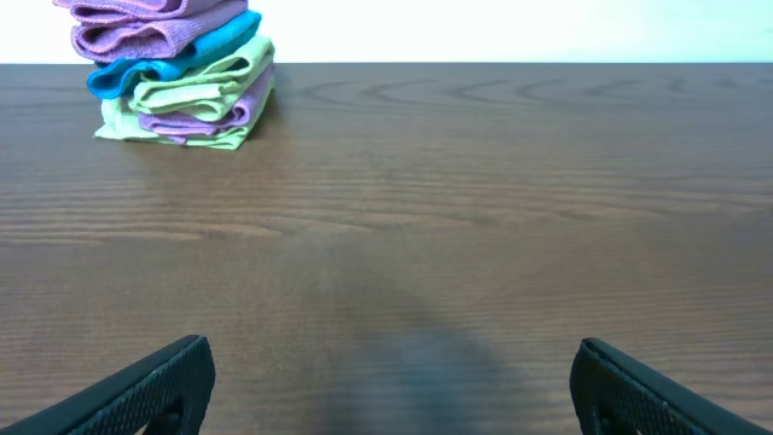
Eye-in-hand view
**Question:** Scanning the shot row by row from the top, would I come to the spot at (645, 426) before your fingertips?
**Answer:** no

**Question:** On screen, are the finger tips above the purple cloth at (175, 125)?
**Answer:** no

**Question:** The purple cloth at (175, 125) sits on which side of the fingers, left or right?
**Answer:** left

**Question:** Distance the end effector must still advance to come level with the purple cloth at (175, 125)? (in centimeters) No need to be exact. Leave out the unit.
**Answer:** 31

